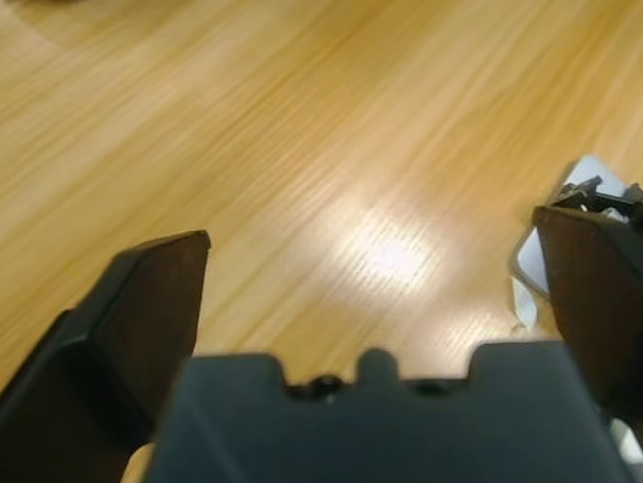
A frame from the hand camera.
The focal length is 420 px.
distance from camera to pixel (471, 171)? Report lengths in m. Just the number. 0.278
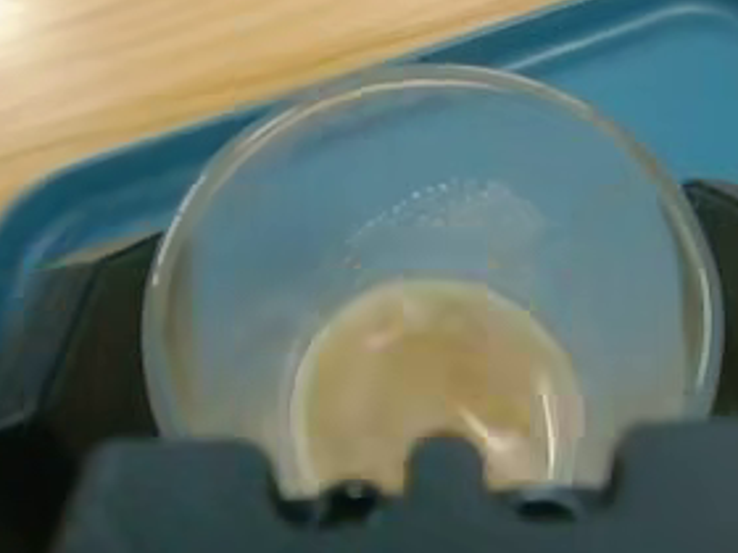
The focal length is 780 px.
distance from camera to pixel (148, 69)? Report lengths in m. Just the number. 0.226
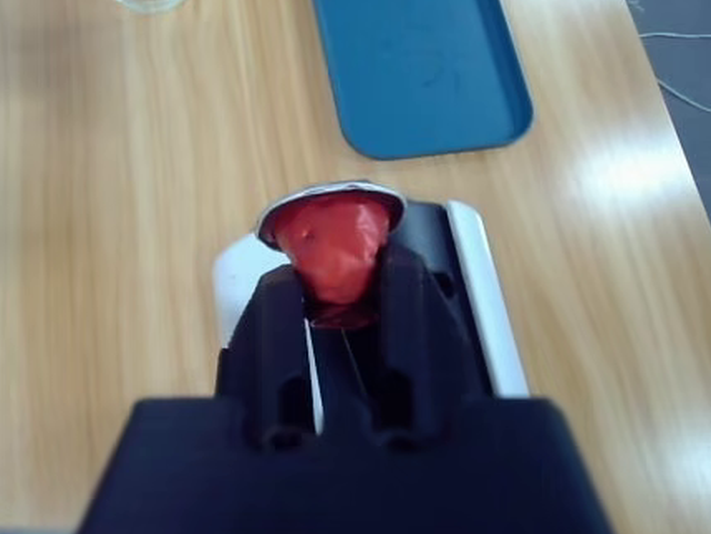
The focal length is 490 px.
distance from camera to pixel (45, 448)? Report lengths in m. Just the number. 0.303
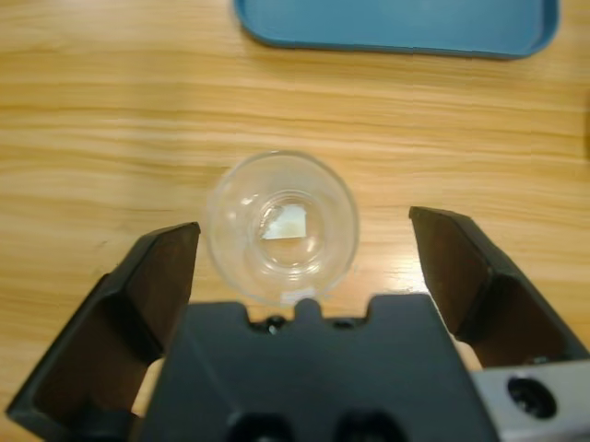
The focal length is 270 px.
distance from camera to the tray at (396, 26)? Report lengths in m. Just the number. 0.199
